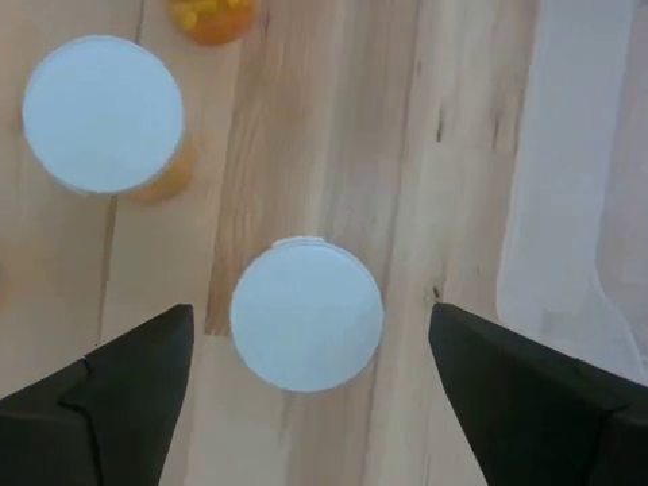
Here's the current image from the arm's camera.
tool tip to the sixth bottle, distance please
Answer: 17 millimeters
